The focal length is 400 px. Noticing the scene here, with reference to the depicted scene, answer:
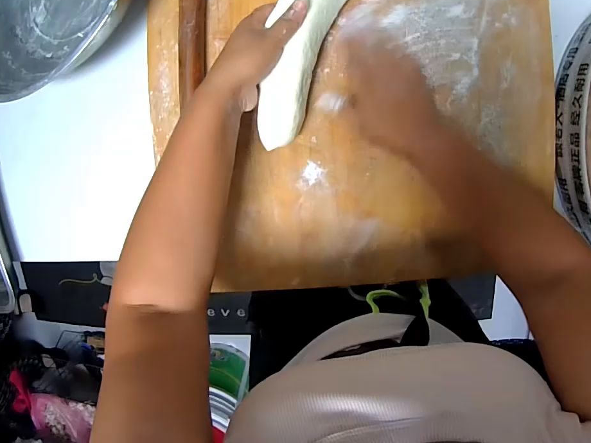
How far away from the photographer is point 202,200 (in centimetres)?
32.7

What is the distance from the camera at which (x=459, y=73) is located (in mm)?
406

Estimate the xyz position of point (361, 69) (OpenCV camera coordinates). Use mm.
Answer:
(67, -162, 397)

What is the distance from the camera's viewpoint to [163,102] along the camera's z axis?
444 millimetres

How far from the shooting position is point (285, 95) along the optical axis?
37.0cm

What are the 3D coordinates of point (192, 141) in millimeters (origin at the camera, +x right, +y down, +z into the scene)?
(-89, -66, 325)

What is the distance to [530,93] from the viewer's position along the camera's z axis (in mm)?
402

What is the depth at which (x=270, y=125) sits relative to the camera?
1.280 feet

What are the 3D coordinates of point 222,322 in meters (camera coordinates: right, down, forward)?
(-0.283, 0.377, 1.440)

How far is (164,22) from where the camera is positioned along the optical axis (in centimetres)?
41.7

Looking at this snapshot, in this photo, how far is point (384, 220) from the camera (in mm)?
461

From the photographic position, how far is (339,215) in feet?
1.521

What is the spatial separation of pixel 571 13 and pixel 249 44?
1.398 feet

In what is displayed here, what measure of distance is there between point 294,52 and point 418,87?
13.5 cm
